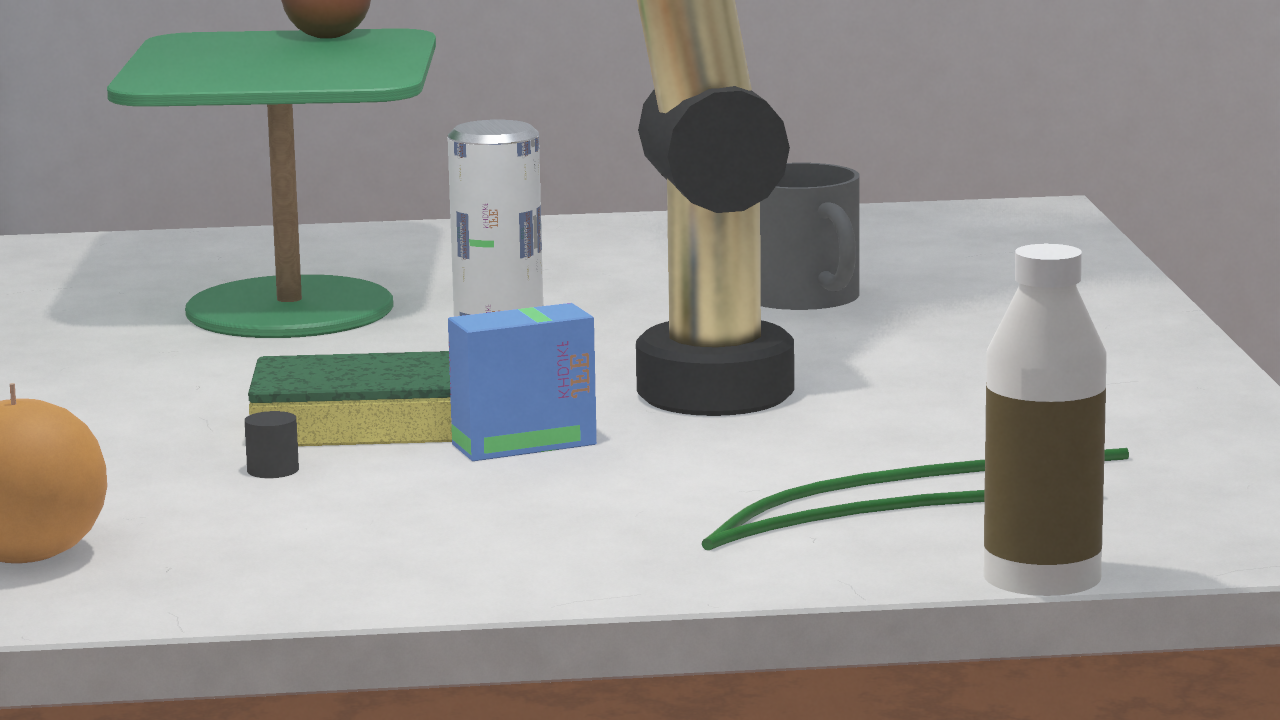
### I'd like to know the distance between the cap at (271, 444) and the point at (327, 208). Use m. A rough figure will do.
3.5

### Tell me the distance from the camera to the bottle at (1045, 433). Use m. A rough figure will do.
1.4

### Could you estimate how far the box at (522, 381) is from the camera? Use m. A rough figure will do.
1.6

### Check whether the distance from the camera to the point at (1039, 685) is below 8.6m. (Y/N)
Y

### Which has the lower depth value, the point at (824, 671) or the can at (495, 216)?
can at (495, 216)

